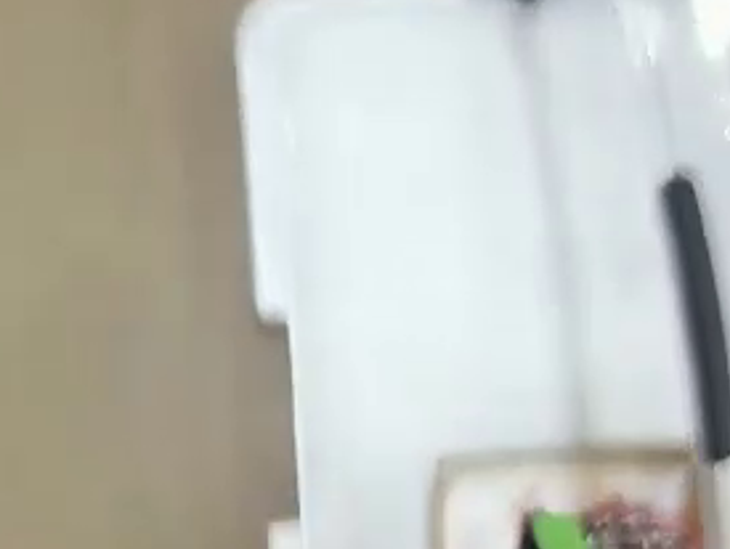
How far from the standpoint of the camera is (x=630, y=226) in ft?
1.691

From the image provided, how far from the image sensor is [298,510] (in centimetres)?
46.4

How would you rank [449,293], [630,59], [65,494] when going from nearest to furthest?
1. [65,494]
2. [449,293]
3. [630,59]

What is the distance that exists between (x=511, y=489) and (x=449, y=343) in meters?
0.080

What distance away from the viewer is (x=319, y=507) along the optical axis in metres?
0.456

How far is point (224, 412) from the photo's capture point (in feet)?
1.553

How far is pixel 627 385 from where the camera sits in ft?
1.617

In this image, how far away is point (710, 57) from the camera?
0.547 metres

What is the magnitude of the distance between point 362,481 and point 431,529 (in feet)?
0.138

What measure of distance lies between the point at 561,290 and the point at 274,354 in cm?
15.3

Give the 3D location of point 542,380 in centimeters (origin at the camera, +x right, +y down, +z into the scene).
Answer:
(9.2, 5.4, 48.9)

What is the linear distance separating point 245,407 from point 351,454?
0.058 meters

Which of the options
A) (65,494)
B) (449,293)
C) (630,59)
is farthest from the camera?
(630,59)

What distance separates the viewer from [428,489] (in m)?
0.468

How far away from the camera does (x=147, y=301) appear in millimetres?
483

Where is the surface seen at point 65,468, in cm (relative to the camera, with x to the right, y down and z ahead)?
(-14.7, 9.8, 45.6)

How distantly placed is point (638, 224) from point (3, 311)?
34.2 centimetres

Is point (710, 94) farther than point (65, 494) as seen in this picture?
Yes

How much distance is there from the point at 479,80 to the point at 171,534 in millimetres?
291

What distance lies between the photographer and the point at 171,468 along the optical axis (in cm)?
46.3

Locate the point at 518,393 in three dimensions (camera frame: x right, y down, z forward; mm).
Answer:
(79, 60, 486)

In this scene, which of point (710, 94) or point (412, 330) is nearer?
point (412, 330)

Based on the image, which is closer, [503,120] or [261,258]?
[261,258]
